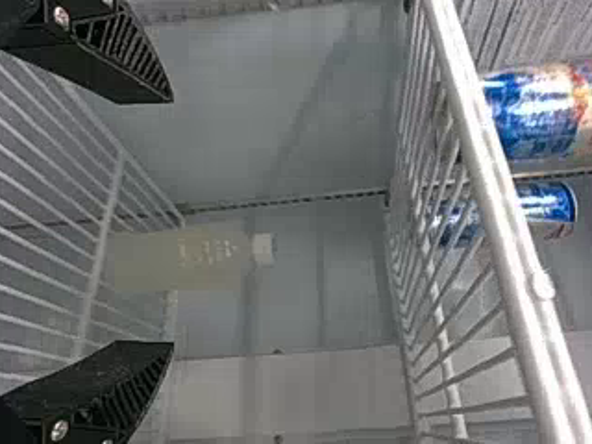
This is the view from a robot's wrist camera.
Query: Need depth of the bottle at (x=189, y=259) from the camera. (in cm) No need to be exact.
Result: 36 centimetres.
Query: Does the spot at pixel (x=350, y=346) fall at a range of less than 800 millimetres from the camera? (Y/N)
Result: Y.
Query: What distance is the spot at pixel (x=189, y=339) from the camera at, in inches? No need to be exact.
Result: 20 inches.
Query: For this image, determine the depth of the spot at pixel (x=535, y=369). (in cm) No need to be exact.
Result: 12 centimetres.
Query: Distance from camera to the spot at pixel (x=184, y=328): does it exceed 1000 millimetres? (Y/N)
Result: N.
